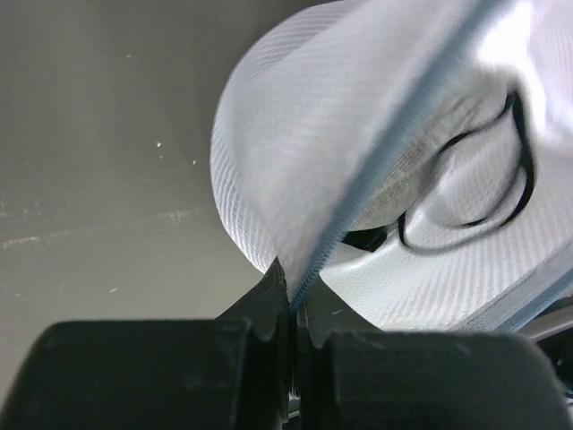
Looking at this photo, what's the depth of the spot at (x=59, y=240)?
19.1 centimetres
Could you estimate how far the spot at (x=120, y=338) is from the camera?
3.3 centimetres
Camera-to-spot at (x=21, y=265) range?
18.9 centimetres
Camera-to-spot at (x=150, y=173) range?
19.5 centimetres
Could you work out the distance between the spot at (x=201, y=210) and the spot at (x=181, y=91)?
6.9 centimetres
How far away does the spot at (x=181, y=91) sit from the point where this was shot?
18.6 centimetres
